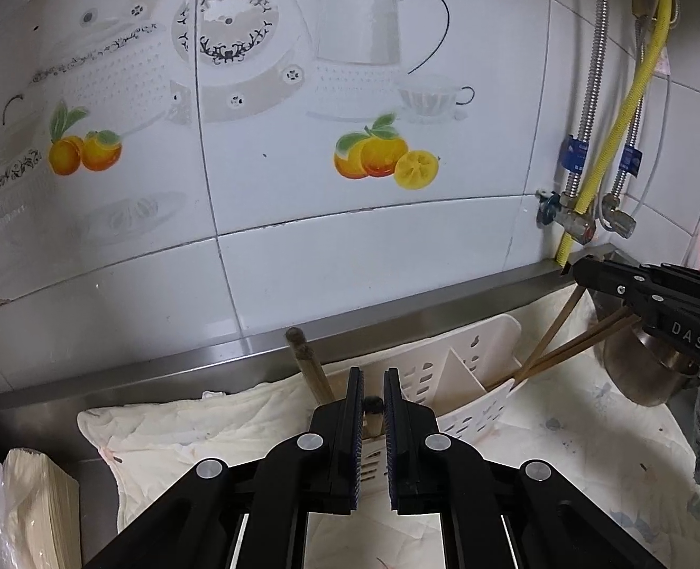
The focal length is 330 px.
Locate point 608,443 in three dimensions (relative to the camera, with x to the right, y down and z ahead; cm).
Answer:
(32.9, 20.4, 28.2)

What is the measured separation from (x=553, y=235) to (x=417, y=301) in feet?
0.797

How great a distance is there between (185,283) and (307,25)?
224 mm

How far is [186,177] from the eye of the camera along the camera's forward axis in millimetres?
207

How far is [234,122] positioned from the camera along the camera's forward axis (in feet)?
0.654

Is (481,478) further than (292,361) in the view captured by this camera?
No

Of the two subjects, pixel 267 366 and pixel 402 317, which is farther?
pixel 402 317

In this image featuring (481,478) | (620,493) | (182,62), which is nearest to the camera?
(481,478)

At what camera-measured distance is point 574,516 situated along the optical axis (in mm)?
41

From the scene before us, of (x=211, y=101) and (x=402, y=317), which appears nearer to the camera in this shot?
(x=211, y=101)

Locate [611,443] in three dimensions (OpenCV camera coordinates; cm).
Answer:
(33.5, 20.5, 28.1)

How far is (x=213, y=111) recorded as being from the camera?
0.189 metres

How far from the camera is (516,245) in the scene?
0.384 m

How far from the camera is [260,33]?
16.7 cm

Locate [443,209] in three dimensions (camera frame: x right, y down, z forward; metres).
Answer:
(0.092, -0.076, 0.309)

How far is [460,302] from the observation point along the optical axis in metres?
0.366

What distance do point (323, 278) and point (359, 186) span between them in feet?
0.302

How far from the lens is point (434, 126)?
10.02 inches

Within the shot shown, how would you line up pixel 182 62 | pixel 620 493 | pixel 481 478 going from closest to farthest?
pixel 481 478 < pixel 182 62 < pixel 620 493

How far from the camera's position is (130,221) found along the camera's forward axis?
0.205m

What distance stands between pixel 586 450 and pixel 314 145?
0.446 m

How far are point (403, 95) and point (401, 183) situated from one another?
0.259ft

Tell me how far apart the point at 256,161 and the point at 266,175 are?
0.014 meters
